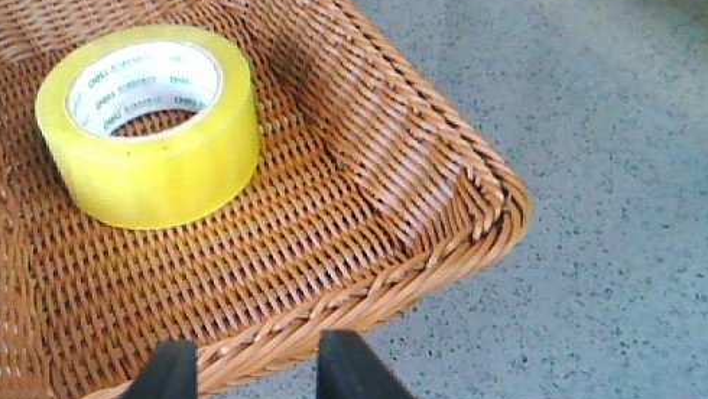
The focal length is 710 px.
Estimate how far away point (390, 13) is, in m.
0.481
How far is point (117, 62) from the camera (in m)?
0.386
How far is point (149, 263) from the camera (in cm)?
34.3
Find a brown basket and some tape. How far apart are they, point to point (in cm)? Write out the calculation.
Brown basket: at (36, 308), depth: about 33.2 cm
Tape: at (165, 178), depth: about 33.1 cm
Offset in the image plane: about 8.5 cm
Depth offset = 33.2 - 33.1 = 0.1 cm
Distance = sqrt(offset in the image plane^2 + depth offset^2) = sqrt(8.5^2 + 0.1^2) = 8.5 cm
